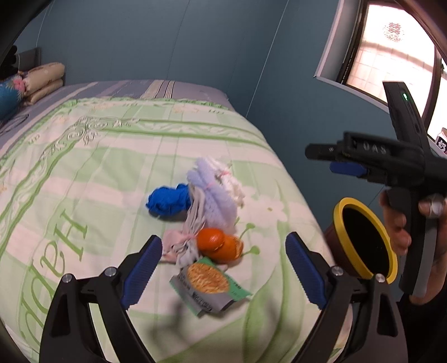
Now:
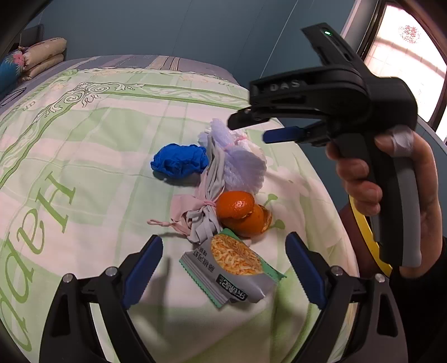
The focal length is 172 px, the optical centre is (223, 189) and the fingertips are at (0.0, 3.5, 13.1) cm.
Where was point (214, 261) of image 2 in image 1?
[190, 283]
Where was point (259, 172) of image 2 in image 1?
[232, 208]
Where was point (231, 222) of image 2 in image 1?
[207, 252]
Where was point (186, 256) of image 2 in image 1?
[174, 278]
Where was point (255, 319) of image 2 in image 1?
[229, 326]
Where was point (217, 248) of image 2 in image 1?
[191, 273]
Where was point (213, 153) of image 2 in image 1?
[193, 195]
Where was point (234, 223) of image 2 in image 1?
[210, 253]
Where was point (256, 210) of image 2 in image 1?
[227, 242]
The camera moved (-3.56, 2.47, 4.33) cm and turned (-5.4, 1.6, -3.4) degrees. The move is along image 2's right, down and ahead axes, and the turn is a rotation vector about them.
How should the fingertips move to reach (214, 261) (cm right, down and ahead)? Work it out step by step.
In image 1: (190, 283)
Lens distortion: too large to triangulate
Depth ≈ 11.2 cm
Right of the camera ≈ -0.6 cm
Down from the camera ≈ 5.0 cm
Offset = (right, down, depth) - fingertips = (-0.6, 5.0, 11.2) - (0.0, 3.5, 13.1) = (-0.6, 1.5, -1.9) cm
Is that point where the fingertips would close? yes
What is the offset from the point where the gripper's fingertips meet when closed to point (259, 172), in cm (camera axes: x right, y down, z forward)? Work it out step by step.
In image 1: (232, 208)
Lens distortion: small
With the camera's turn undone = (232, 208) rotated by (5.4, -1.6, 3.4) degrees = (226, 192)
Shift in x = 226 - 259 = -33 px
Pixels from centre = 226 - 223 = 3 px
Depth = (focal length × move right - pixels from centre × move ahead) / shift = (172 × (-3.56) - 3 × 4.33) / (-33) = (-612.32 - 12.99) / (-33) = -625.31 / (-33) = 18.9 cm
Right of the camera = (x - centre x) × depth / focal length = (259 - 223) × 18.9 / 172 = 4.0 cm
Down from the camera = (y - centre y) × depth / focal length = (172 - 189) × 18.9 / 172 = -1.9 cm
Offset = (right, down, depth) - fingertips = (4.0, -1.9, 18.9) - (0.0, 3.5, 13.1) = (4.0, -5.4, 5.8) cm
Is that point where the fingertips would close? no
